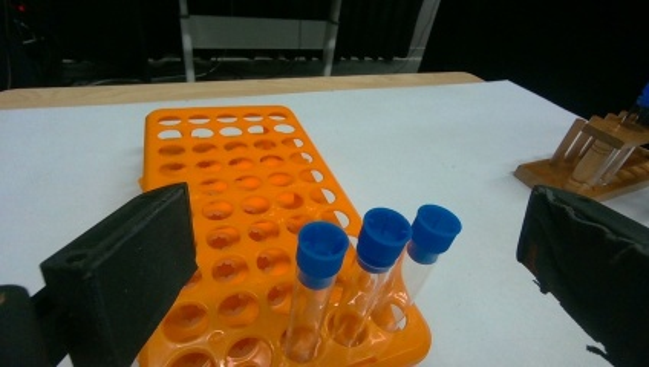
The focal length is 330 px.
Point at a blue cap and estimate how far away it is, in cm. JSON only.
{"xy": [386, 231], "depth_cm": 11.2}
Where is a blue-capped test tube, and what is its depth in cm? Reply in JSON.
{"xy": [438, 225], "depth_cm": 12.1}
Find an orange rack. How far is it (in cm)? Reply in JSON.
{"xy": [238, 150], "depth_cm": 25.7}
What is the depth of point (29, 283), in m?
0.20
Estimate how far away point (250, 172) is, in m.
0.23
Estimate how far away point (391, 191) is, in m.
0.32
